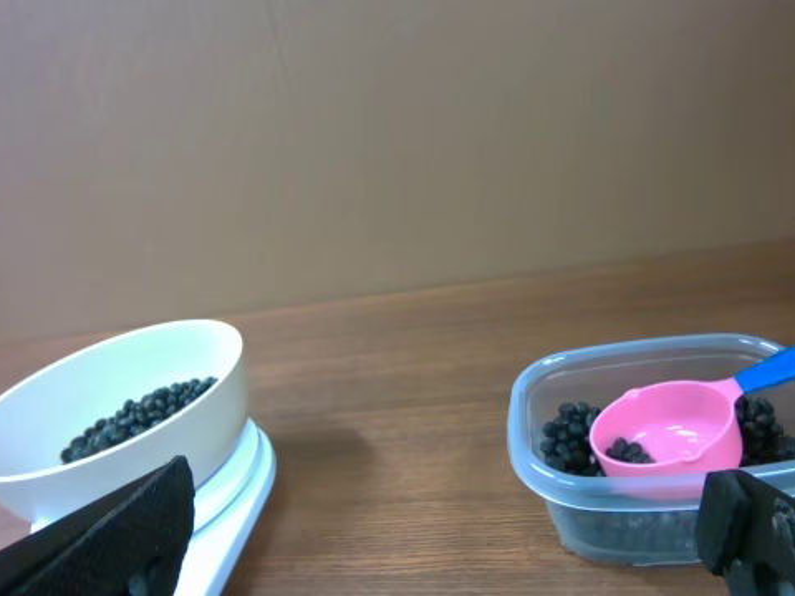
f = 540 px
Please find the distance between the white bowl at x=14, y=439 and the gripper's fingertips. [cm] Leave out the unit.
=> 38.3
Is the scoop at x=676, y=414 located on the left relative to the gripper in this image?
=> No
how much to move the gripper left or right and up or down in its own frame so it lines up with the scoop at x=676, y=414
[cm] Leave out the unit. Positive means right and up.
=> [11.8, -10.6]
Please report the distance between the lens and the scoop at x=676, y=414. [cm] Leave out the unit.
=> 28.8
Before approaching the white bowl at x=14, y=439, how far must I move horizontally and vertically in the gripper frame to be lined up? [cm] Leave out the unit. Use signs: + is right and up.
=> [-28.7, -15.6]
